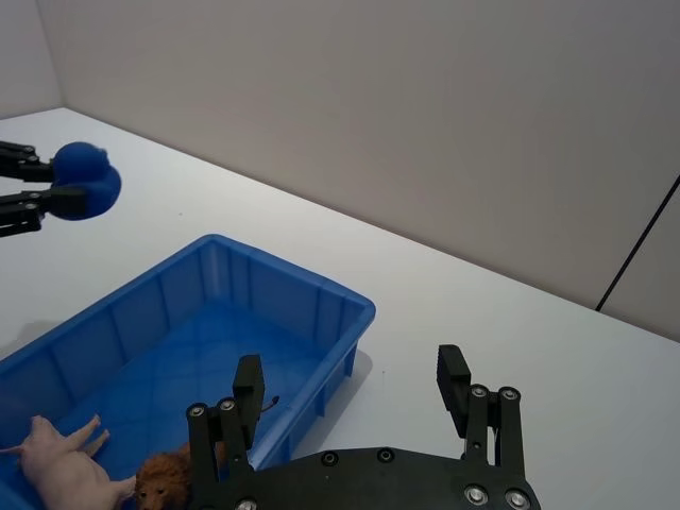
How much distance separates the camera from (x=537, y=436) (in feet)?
1.101

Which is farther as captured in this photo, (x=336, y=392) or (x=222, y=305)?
(x=222, y=305)

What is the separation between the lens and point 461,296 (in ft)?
1.533

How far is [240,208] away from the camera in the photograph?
567 mm

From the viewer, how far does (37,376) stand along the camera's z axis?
0.273 meters

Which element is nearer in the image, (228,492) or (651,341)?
(228,492)

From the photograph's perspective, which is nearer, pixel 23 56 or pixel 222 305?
pixel 222 305

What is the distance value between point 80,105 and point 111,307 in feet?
2.144

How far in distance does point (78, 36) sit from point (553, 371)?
0.854 m

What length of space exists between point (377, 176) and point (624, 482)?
0.391 metres

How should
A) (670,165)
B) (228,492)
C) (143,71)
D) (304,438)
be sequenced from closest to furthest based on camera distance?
1. (228,492)
2. (304,438)
3. (670,165)
4. (143,71)

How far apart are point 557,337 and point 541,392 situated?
8.4cm

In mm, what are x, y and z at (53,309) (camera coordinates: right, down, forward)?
(-270, 51, 394)

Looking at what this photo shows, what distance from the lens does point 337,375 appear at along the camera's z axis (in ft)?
1.100

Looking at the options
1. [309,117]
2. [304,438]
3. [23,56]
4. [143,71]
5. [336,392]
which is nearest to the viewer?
[304,438]

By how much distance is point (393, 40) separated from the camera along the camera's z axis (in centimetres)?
45.1

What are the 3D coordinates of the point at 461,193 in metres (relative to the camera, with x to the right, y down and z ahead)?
(0.146, -0.073, 0.494)

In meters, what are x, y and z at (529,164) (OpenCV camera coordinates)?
(0.203, -0.097, 0.441)

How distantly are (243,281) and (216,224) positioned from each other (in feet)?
0.551

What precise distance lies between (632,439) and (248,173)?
56.4 cm

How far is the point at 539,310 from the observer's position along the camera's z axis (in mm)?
460

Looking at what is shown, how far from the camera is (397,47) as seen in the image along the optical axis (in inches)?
17.79

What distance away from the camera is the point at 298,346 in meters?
0.381
